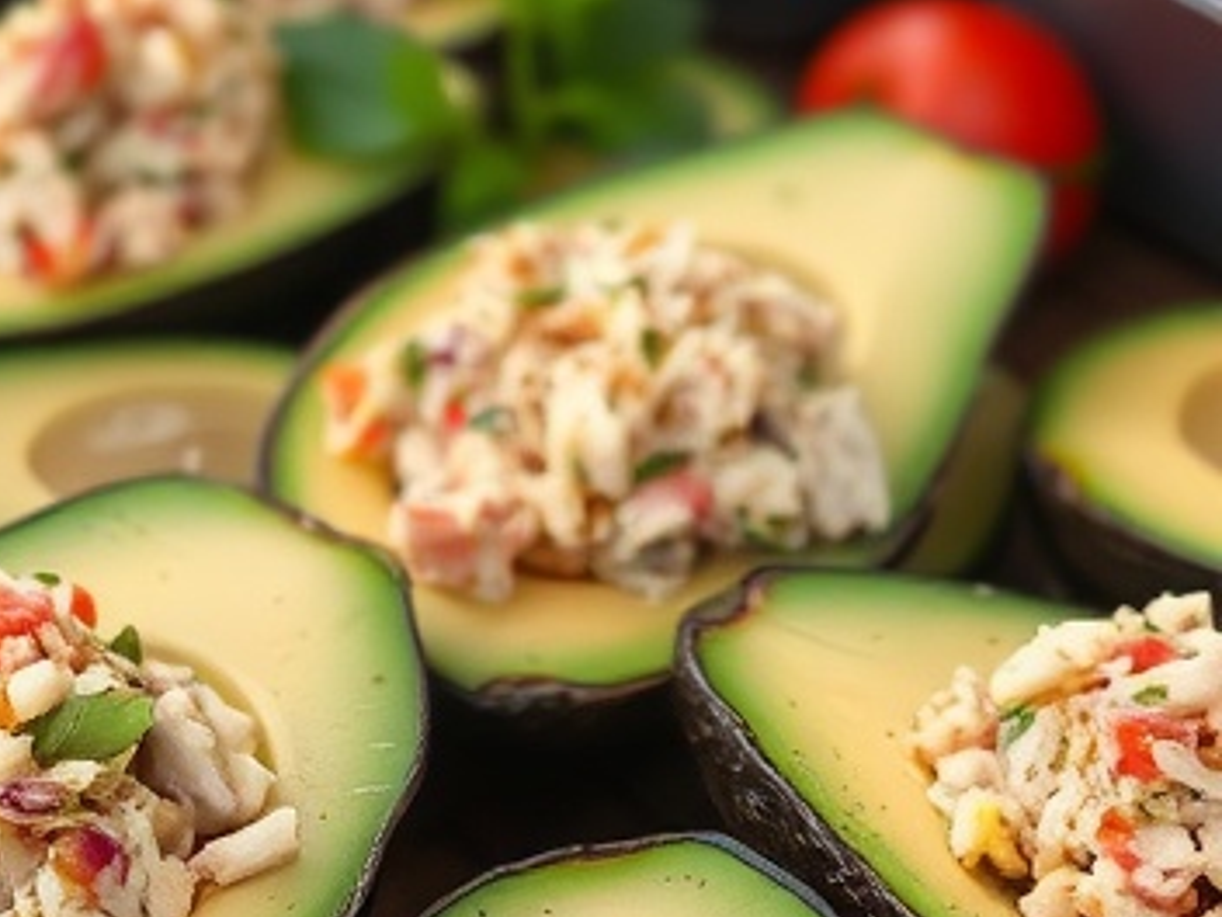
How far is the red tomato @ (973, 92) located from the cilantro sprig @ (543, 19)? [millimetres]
79mm
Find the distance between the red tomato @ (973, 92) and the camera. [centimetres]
65.8cm
